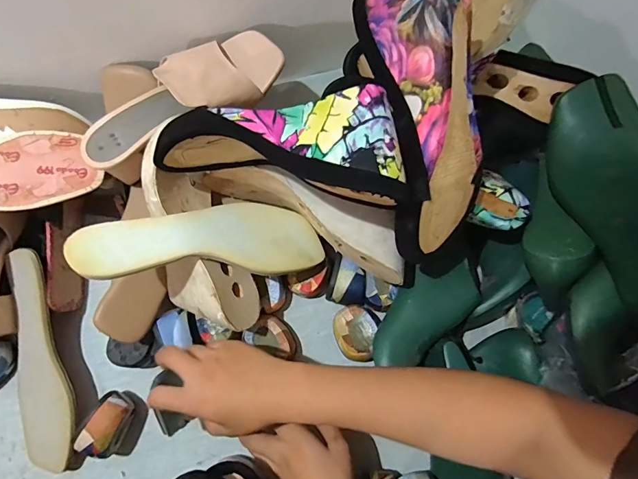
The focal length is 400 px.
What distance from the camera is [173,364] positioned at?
365 millimetres

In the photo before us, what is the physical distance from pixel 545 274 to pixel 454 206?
0.11 m

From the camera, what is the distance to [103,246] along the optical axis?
13.17 inches

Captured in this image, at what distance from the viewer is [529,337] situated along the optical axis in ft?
1.39

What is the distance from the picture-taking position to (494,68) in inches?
15.55

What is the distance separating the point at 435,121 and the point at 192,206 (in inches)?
10.43

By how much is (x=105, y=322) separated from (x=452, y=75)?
39.8cm

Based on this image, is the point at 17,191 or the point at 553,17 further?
the point at 553,17

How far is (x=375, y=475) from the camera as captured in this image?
411 millimetres

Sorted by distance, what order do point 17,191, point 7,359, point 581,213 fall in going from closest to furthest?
1. point 581,213
2. point 17,191
3. point 7,359

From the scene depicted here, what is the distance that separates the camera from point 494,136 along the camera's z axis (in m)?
0.50

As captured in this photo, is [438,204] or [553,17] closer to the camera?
[438,204]

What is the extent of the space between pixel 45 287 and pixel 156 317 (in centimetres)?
13.0

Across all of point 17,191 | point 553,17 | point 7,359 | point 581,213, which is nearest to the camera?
point 581,213

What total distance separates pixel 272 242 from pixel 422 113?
0.21 metres

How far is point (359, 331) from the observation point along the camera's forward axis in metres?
0.45

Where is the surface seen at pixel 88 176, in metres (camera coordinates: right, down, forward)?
(-0.266, -0.073, 0.447)

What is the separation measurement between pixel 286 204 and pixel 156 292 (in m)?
0.18

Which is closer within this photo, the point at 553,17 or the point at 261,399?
the point at 261,399

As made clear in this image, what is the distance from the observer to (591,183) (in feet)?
1.12

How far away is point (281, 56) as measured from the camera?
439 mm

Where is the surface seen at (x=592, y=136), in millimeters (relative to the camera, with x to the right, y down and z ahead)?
(244, -92, 357)

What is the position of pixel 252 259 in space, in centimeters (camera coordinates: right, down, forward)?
(-6.8, 1.9, 40.3)
